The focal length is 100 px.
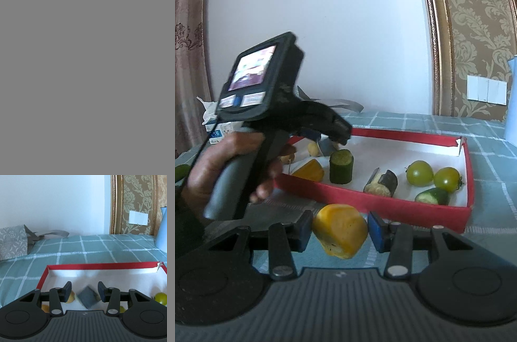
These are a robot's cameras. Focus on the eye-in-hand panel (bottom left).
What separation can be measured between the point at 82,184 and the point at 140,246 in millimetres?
492

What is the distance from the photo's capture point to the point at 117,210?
0.488 m

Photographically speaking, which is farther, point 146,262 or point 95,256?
point 95,256

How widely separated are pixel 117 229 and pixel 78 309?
20.75 inches

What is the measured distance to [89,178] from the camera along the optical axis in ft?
1.466

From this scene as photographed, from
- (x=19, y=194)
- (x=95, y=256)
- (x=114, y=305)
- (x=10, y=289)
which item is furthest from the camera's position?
(x=19, y=194)

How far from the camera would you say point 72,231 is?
0.624 metres

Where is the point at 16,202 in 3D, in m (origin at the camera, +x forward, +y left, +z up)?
(0.444, 0.452, 0.377)

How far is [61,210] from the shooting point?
541 millimetres

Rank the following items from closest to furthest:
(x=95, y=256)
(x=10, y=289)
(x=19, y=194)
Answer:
(x=10, y=289)
(x=95, y=256)
(x=19, y=194)

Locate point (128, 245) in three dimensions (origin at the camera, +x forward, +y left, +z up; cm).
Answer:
(39.0, -19.9, 6.0)

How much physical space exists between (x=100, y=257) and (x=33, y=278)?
0.704 ft

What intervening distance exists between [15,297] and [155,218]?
2.902ft

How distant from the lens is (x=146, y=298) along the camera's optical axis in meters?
0.069

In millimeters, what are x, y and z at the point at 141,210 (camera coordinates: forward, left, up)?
(505, -386, 329)

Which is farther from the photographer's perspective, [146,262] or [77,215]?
[77,215]

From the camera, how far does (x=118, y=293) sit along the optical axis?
86 millimetres

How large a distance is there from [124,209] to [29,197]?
605 mm

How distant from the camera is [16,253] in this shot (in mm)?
305

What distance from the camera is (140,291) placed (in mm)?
182

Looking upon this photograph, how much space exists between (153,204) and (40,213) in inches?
31.20

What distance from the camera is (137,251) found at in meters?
0.341
